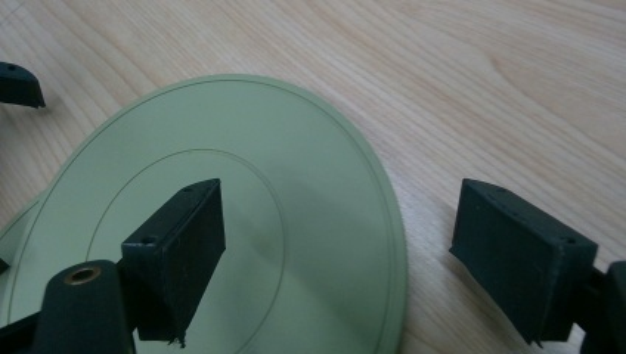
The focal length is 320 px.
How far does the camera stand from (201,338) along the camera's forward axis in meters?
0.107

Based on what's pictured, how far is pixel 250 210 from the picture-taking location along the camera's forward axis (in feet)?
0.391

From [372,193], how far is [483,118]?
5.5 cm

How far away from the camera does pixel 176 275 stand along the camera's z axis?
0.067m

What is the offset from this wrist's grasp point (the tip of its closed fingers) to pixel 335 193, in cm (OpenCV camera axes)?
(-0.1, 0.0, 0.2)

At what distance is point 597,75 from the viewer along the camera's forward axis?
0.119 metres

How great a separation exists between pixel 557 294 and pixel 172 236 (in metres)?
0.077

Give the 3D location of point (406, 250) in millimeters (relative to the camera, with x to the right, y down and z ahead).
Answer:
(34, 26, 115)

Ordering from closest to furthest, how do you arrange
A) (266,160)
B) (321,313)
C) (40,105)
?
1. (321,313)
2. (266,160)
3. (40,105)

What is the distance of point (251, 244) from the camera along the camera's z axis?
4.52 inches

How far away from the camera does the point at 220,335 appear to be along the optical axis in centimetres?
10.6

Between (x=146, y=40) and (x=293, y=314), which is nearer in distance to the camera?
(x=293, y=314)

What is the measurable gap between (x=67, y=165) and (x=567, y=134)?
8.14 inches

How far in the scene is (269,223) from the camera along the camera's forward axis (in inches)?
4.56

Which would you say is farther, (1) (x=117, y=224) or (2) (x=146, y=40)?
(2) (x=146, y=40)

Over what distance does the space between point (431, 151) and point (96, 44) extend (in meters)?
0.209

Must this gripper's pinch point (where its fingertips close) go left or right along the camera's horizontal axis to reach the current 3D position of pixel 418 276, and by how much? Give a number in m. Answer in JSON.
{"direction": "right", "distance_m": 0.028}

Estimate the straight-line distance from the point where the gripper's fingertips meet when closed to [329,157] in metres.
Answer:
0.016

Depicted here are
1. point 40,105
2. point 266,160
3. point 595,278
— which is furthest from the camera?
point 40,105

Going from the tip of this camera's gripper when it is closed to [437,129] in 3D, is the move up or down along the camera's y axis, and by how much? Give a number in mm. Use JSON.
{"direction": "up", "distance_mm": 25}

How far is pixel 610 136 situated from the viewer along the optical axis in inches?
4.36

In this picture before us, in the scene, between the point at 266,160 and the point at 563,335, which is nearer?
the point at 563,335

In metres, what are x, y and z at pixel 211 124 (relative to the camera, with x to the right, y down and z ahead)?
(-0.043, -0.022, 0.136)

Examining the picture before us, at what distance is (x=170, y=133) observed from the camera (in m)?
0.139

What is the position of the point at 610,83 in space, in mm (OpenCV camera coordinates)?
(109, -34, 117)

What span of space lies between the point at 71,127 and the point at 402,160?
18.1cm

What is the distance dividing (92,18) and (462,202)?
0.817 feet
